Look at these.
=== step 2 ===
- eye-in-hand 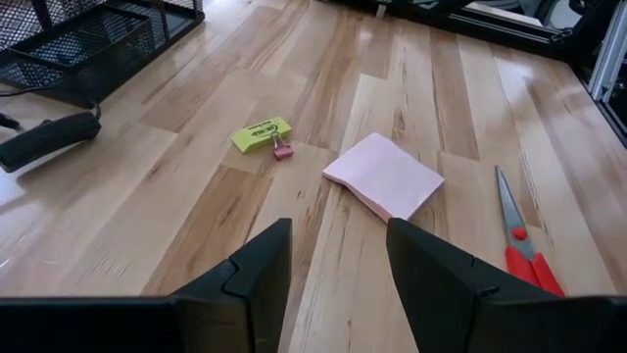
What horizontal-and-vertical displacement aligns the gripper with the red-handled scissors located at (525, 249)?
It needs 14.6 cm to the right and 7.4 cm down.
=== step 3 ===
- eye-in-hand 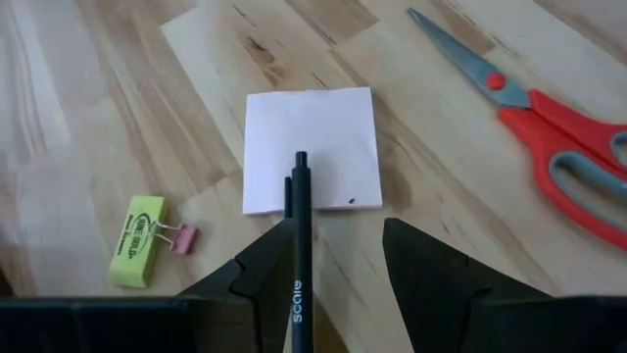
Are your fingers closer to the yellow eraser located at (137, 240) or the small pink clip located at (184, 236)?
The small pink clip, it's closer.
